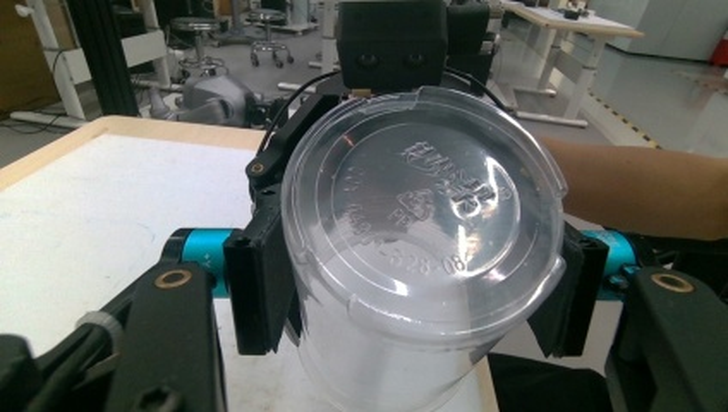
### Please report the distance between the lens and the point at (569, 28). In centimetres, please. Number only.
261.3

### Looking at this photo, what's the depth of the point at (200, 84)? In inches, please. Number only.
75.5

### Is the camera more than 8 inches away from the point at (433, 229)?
no

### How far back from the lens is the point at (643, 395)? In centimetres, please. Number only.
6.6

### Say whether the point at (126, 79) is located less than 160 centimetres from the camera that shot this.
yes

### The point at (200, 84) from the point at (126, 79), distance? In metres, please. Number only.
0.739

